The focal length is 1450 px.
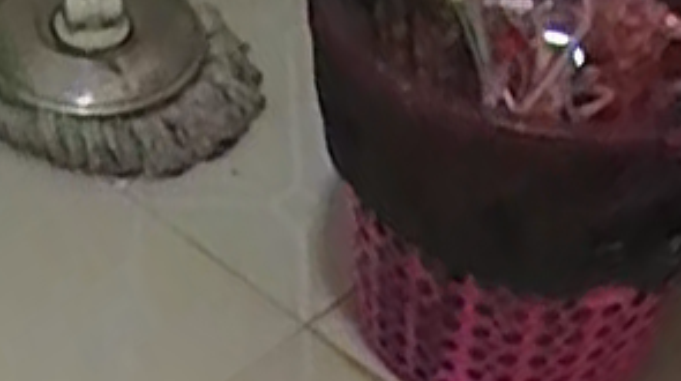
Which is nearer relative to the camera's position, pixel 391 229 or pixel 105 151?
pixel 391 229

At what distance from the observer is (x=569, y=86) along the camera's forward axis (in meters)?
0.808

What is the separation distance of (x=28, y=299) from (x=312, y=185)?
208mm

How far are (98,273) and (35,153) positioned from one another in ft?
0.366

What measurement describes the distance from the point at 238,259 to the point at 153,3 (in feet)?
0.742

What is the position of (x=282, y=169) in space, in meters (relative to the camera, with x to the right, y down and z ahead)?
(-0.038, -0.014, 0.962)

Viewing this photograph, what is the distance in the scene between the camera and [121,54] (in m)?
1.018

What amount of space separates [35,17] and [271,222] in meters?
0.243

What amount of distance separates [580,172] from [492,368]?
0.542 ft

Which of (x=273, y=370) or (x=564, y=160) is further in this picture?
(x=273, y=370)

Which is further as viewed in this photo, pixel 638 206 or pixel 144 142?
pixel 144 142

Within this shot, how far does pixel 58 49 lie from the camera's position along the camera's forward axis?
1.005 metres

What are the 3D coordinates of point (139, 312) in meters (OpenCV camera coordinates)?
(-0.120, 0.073, 0.860)

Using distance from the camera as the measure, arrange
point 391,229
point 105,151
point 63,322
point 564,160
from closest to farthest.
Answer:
point 564,160
point 391,229
point 63,322
point 105,151

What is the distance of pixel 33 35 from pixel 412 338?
1.257ft

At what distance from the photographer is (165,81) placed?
1.035 m

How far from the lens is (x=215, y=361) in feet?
2.743

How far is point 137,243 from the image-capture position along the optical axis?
0.898 metres

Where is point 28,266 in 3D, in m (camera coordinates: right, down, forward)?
(-0.188, 0.046, 0.867)

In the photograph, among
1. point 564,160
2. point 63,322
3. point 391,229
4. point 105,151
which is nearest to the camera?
point 564,160

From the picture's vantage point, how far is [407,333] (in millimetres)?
806

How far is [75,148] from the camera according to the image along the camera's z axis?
943 millimetres

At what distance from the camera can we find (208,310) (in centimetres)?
86.7
